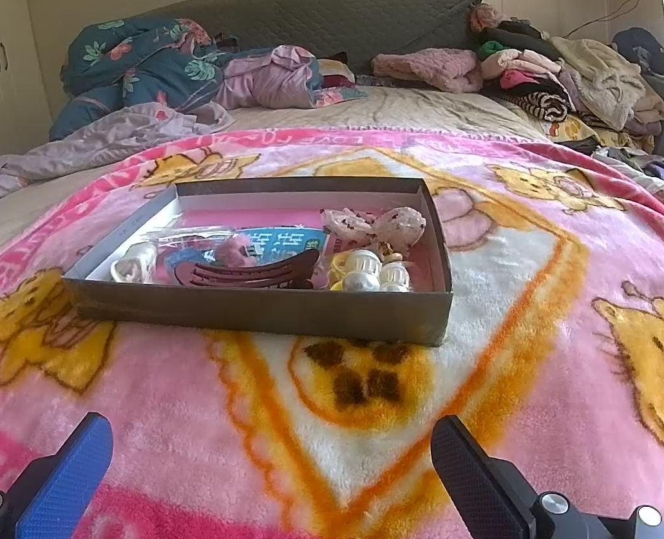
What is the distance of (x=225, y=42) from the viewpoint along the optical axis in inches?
70.43

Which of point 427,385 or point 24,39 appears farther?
point 24,39

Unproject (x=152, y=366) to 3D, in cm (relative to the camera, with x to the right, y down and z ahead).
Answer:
(-12.1, 6.5, 24.4)

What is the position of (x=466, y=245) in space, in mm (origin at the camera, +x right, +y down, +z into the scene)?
(132, -25, 372)

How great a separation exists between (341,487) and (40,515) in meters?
0.153

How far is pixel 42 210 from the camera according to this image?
2.007 feet

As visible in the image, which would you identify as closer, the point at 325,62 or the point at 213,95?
the point at 213,95

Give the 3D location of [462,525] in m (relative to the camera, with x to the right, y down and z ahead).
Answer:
(0.067, 0.118, 0.152)

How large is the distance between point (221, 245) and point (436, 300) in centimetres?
17.7

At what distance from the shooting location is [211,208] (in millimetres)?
464

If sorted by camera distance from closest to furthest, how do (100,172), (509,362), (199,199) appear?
1. (509,362)
2. (199,199)
3. (100,172)

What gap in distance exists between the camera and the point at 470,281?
31.7cm

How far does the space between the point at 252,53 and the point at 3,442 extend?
4.692 feet

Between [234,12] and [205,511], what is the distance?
2.318 meters

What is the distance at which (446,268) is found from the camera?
26.6cm

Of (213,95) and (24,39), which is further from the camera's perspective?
(24,39)

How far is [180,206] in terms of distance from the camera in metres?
0.467

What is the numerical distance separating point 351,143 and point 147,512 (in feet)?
2.201

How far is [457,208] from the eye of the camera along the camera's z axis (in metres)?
0.449

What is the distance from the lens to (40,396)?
216mm

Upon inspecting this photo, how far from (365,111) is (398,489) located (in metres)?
1.127

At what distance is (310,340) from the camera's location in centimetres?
26.1

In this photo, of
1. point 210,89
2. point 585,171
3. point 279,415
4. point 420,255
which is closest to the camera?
point 279,415
